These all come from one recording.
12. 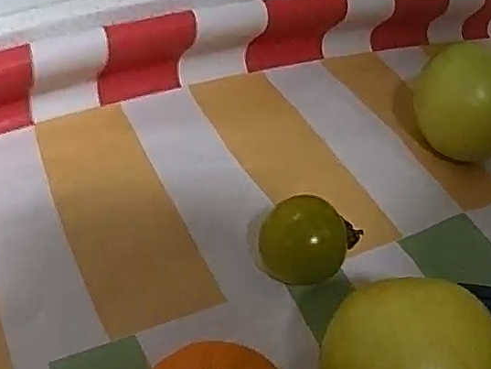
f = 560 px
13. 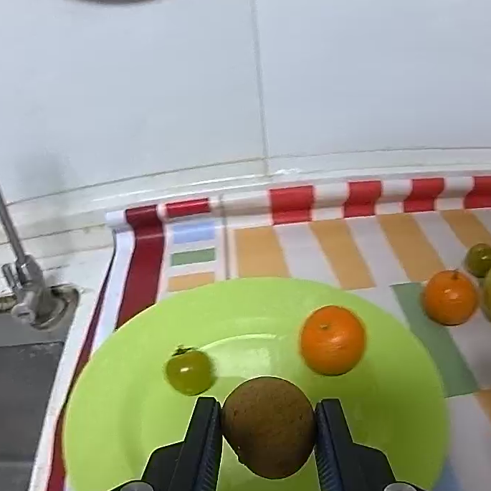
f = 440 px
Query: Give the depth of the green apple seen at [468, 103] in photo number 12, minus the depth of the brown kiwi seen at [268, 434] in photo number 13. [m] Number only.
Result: 0.080
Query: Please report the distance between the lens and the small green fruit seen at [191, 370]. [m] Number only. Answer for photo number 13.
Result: 0.254
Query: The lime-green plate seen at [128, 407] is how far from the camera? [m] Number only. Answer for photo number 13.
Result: 0.252
